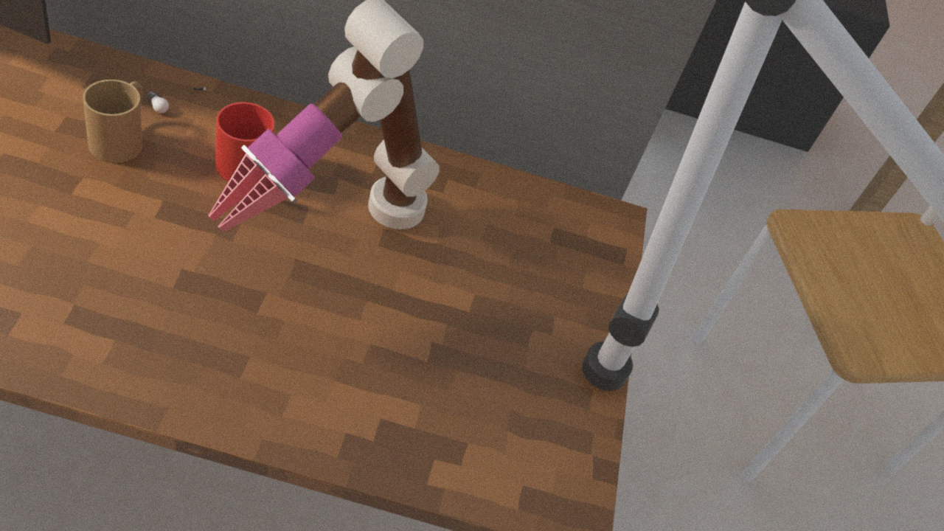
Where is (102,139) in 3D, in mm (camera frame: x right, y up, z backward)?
(-553, 189, -1456)

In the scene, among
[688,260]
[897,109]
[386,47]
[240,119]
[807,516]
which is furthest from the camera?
[688,260]

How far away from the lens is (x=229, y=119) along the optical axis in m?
1.511

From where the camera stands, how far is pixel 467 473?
4.200 feet

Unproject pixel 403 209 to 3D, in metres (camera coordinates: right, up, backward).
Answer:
(-0.106, 0.088, -1.512)

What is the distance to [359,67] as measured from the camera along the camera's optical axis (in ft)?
4.089

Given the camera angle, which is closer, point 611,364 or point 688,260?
point 611,364

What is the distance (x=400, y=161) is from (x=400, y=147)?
0.112 ft

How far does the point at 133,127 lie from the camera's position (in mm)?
1465

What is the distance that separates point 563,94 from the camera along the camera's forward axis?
6.170 ft

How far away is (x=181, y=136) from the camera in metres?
1.558

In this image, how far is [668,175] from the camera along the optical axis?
9.298 ft

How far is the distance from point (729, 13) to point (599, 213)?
4.472ft

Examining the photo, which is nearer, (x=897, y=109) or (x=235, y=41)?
(x=897, y=109)

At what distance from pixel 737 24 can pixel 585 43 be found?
0.814 metres

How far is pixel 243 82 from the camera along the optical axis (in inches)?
79.41

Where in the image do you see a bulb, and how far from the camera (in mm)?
[158,102], 1563 mm

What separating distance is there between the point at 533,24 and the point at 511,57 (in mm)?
87
